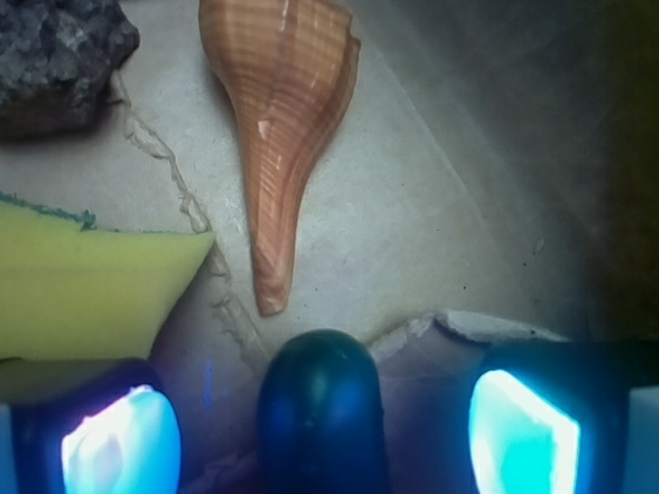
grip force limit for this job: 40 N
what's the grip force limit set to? 40 N
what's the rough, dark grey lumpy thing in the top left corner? it looks like a chunk of rock.
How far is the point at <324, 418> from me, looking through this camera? Estimated at 5.9 centimeters.
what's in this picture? a close-up of a pale, creased surface with a brown seashell, a rough grey rock and a yellow sponge-like piece on it, plus a dark rounded object and glowing gripper parts along the bottom.
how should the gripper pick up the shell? grip it gently around the narrow stem, since the shell could chip.
